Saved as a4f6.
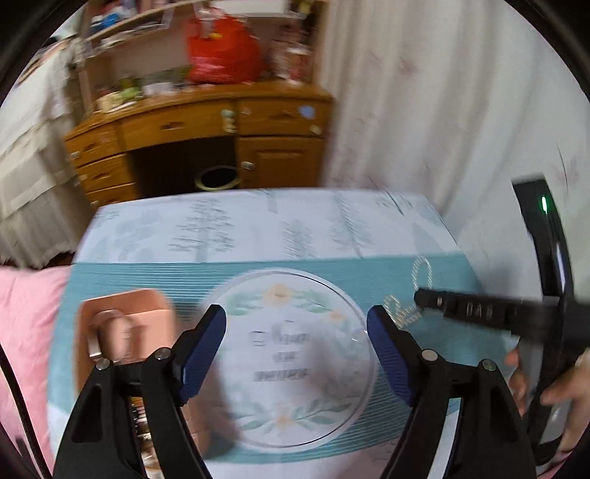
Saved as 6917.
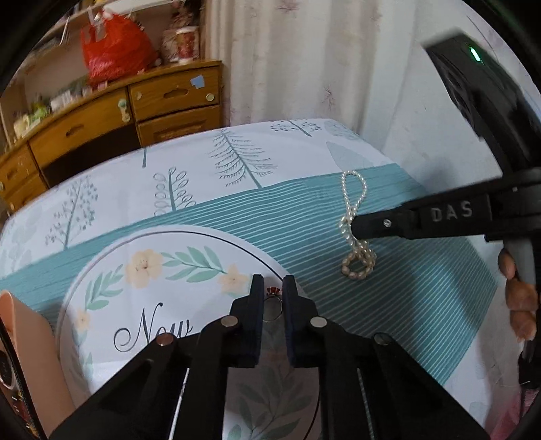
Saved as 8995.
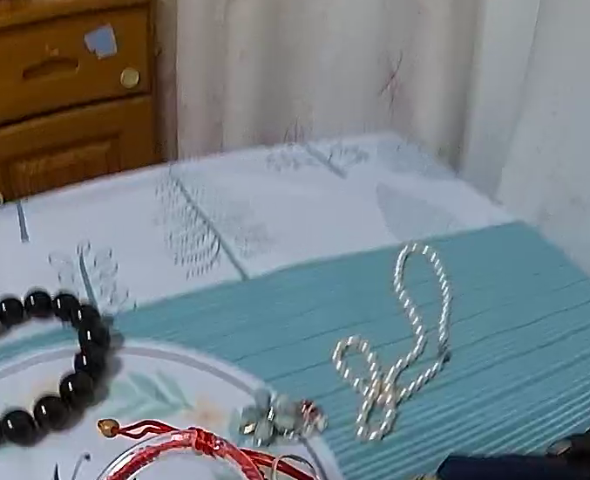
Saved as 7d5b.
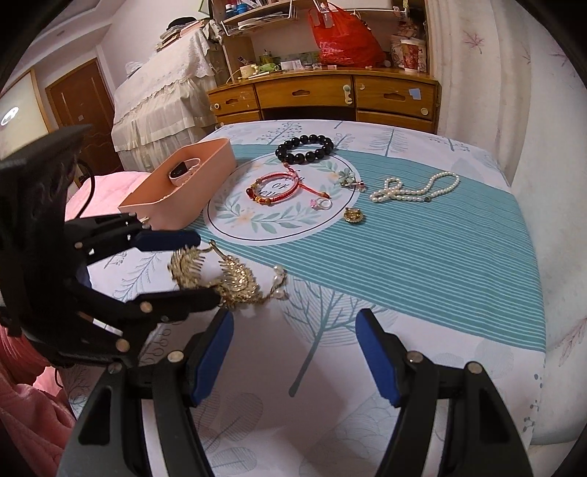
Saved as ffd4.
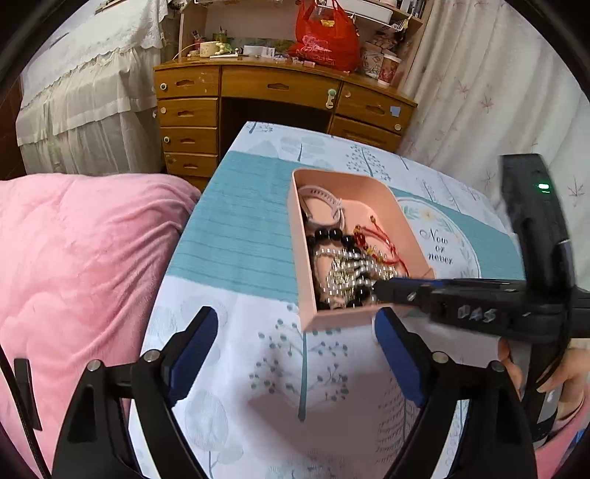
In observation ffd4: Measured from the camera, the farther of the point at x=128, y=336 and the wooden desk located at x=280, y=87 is the wooden desk located at x=280, y=87.
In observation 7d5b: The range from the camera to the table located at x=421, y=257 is 7 inches.
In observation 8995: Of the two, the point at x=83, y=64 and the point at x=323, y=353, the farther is the point at x=83, y=64.
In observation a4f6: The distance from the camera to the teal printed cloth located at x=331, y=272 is 11 inches.
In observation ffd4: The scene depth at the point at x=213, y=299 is 8 inches.
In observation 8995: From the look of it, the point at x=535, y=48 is 13 inches from the camera.
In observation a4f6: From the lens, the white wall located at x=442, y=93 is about 12 inches away.
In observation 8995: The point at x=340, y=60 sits 22 inches from the camera.
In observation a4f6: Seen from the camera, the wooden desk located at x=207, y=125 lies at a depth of 27 inches.
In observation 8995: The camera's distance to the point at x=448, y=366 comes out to 10 inches.
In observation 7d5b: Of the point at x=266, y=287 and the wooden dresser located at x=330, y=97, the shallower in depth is the point at x=266, y=287.
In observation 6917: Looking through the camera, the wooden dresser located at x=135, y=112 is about 21 inches away.
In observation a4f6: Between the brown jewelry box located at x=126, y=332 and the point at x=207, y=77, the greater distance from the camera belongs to the point at x=207, y=77.
